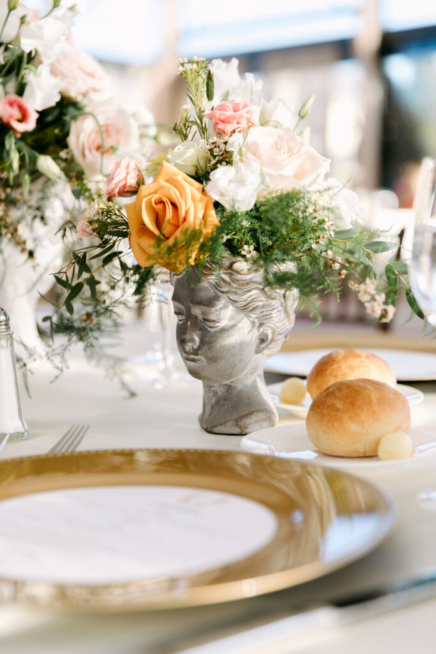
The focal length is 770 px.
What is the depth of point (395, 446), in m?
0.770
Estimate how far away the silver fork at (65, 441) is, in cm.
94.9
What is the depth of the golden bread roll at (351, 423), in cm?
79.4
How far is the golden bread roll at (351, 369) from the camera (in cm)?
103.3
